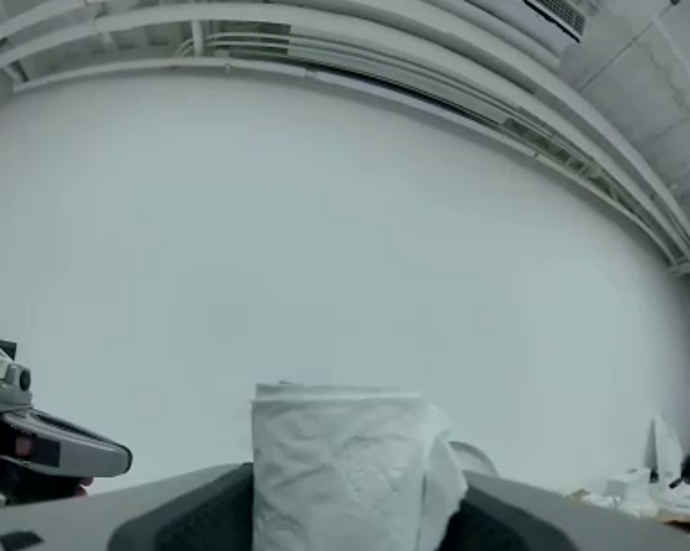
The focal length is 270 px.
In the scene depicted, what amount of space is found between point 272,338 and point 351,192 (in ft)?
2.105

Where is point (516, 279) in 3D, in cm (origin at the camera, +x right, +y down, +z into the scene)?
(78.6, -0.9, 114.5)

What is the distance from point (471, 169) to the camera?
4.431 ft

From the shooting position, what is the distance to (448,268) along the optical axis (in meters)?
1.058

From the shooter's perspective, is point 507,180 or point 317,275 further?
point 507,180

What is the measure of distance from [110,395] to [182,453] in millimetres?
291

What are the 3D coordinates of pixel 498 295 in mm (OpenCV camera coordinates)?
(656, 65, 1079)

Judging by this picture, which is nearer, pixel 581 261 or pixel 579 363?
pixel 579 363

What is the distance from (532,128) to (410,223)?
116.7 centimetres

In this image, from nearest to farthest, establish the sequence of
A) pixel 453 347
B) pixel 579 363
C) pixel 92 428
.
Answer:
pixel 92 428
pixel 453 347
pixel 579 363

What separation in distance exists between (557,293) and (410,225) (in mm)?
874

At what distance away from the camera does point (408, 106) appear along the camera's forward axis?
56.53 inches

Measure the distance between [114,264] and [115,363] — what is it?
33.8 cm

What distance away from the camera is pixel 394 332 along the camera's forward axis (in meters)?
0.895

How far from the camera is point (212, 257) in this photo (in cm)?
85.1

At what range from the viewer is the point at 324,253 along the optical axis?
94.7 centimetres

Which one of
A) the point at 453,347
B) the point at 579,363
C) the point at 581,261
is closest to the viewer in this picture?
the point at 453,347

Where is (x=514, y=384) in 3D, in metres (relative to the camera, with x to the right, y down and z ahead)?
(0.699, 0.417, 0.938)

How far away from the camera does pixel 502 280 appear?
3.658 ft

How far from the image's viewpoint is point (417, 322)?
933mm

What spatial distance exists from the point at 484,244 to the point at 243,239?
0.997 meters

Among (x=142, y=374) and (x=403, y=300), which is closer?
(x=142, y=374)

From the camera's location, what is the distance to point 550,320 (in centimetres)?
111.8
